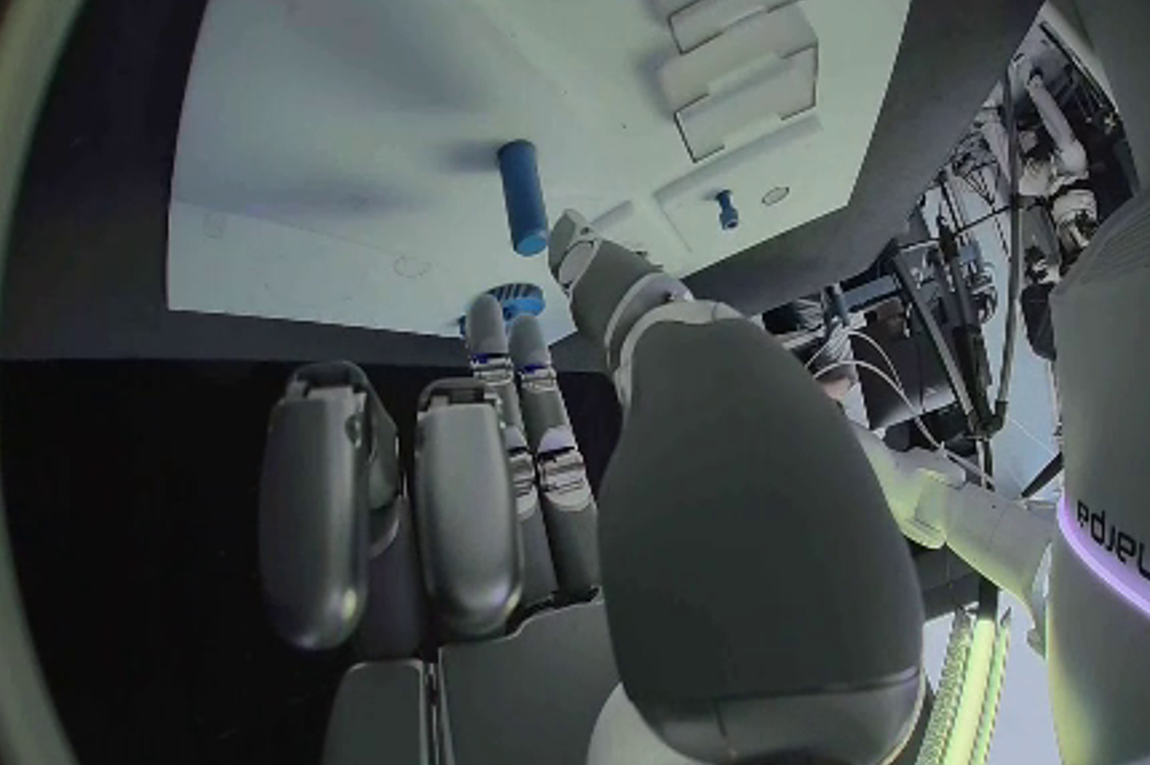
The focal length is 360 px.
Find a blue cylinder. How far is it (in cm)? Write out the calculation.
Pixel: (525, 209)
Edges: (515, 143), (532, 251)
Apparent size = √((532 − 515)² + (251 − 143)²) = 109 px
True size ≈ 4.1 cm
Distance = focal length × true size ÷ apparent size = 360 × 4.1 ÷ 109 = 13.5 cm
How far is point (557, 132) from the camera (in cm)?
15.1
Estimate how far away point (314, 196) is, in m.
0.12
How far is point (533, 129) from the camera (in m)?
0.14
